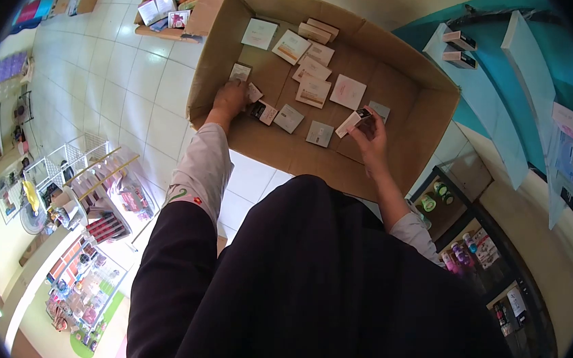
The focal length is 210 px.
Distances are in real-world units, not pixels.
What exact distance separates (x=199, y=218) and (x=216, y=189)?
0.084m

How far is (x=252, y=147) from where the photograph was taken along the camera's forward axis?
507 millimetres

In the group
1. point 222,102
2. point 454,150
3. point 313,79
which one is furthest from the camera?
point 454,150

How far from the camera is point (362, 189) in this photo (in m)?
0.507

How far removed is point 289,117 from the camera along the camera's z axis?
57.8 cm

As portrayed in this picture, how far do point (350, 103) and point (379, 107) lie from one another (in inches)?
3.75

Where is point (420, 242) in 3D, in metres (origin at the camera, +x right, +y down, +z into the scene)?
(0.240, 0.110, 0.305)

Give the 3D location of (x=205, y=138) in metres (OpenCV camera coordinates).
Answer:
(-0.154, -0.077, 0.373)

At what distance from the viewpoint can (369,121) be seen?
15.85 inches

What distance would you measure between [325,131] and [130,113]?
4.382 feet

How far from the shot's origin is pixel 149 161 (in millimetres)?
1266

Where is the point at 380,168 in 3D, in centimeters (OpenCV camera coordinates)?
(17.0, -2.1, 35.4)

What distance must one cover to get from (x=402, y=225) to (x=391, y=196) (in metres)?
0.057

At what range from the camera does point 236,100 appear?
0.475m

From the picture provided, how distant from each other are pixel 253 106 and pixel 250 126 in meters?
0.072

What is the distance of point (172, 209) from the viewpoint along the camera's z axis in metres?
0.250

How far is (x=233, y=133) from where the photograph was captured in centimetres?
51.7

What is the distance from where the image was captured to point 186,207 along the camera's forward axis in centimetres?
26.4

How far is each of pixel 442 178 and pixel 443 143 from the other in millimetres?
221

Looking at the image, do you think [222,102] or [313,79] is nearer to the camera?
[222,102]

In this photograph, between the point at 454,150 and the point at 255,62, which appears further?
the point at 454,150

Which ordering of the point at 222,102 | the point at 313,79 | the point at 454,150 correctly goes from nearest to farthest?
the point at 222,102 → the point at 313,79 → the point at 454,150
